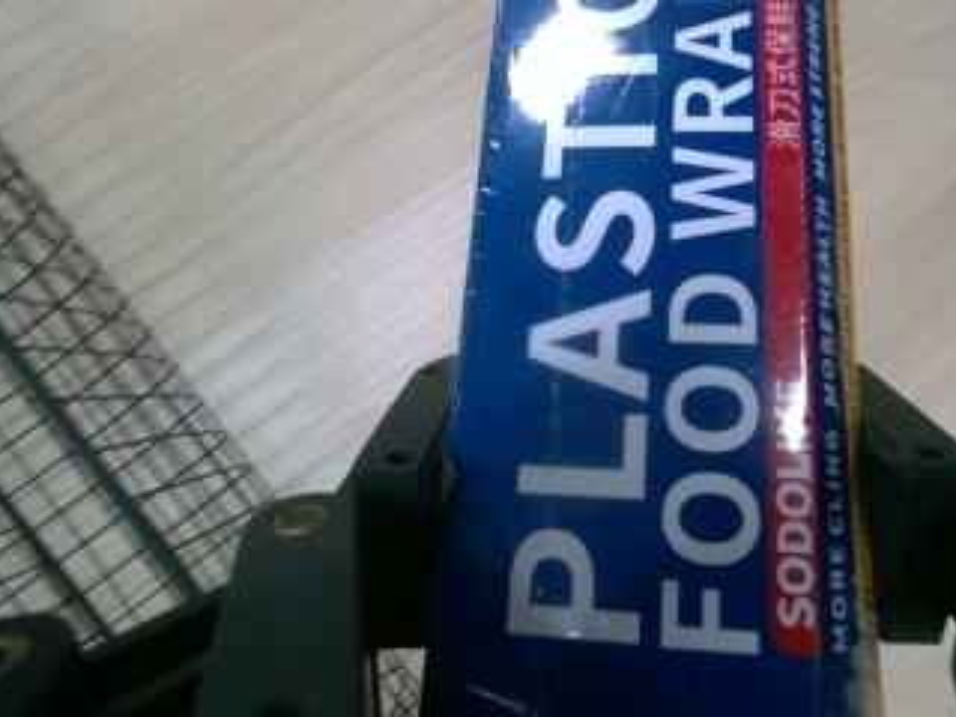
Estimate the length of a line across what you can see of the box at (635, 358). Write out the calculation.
Real span ~ 4.6 cm
Edge pixels: (461, 358), (852, 358)
Span in pixels = 852 - 461 = 391 px
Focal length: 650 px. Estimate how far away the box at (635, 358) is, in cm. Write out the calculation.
Distance = focal length * real span / span in pixels = 650 * 4.6 / 391 = 7.6 cm
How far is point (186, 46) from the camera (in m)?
0.245
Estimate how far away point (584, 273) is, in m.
0.081
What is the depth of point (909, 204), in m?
0.270
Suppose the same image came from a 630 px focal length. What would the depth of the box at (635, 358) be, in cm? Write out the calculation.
Distance = focal length * real span / span in pixels = 630 * 4.6 / 391 = 7.4 cm
